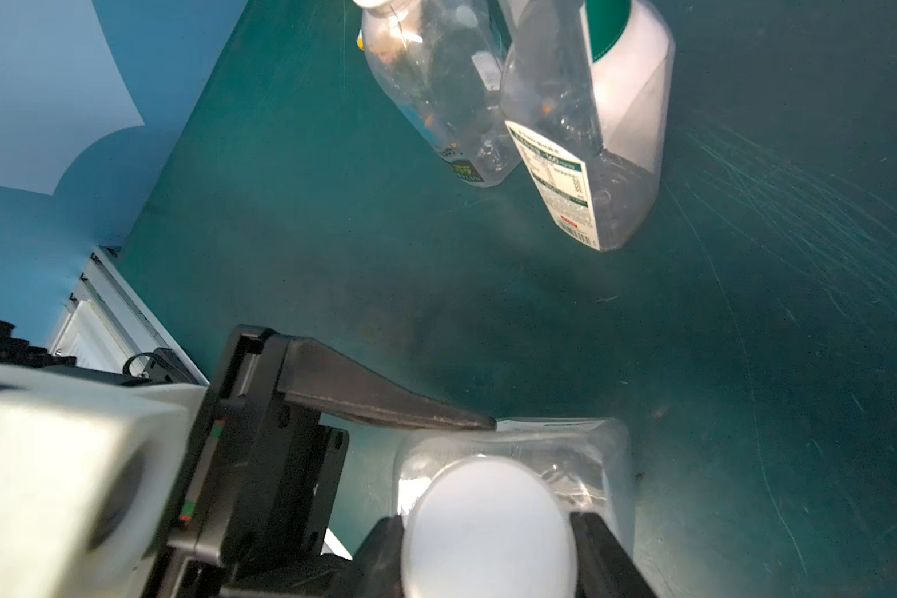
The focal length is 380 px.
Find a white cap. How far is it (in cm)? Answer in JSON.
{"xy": [490, 549], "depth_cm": 8.1}
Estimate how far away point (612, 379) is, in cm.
25.2
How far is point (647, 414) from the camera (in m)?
0.242
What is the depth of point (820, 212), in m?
0.226
